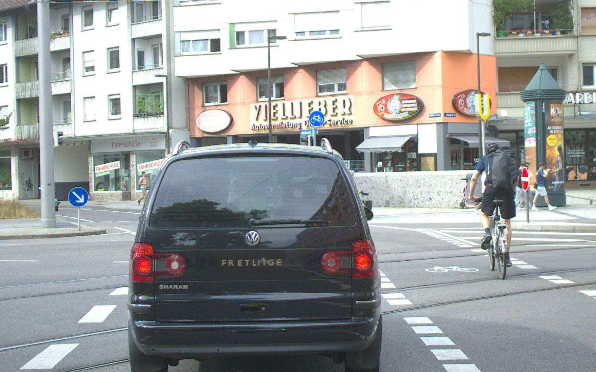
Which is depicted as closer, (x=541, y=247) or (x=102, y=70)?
(x=541, y=247)

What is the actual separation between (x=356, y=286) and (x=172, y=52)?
205 ft

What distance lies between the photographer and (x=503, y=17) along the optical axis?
189ft

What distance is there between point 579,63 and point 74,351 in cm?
5154

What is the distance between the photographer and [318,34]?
5863 centimetres

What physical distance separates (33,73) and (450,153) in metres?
34.3

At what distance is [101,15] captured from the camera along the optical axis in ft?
242

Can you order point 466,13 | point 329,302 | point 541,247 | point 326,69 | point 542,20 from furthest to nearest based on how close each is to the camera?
1. point 542,20
2. point 326,69
3. point 466,13
4. point 541,247
5. point 329,302

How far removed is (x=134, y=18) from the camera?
69.3 m

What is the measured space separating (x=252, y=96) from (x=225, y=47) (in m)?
5.30

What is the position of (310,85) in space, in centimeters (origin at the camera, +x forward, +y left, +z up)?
(6105, -68, 525)

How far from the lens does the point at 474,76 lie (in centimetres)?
5571

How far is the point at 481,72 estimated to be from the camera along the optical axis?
56201mm

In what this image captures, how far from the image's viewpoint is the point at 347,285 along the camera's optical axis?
730cm

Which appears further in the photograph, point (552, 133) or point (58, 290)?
point (552, 133)

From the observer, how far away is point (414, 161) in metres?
56.5

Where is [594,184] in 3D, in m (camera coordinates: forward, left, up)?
(58.65, -14.96, 0.09)

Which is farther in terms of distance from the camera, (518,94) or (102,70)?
(102,70)

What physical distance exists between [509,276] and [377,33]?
4064 cm

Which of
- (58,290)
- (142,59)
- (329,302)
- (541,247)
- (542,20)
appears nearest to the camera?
(329,302)

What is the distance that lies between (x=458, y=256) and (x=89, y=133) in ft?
181

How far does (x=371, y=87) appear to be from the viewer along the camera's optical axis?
191 ft

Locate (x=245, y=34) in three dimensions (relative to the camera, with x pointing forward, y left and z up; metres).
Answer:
(61.81, 2.79, 8.02)
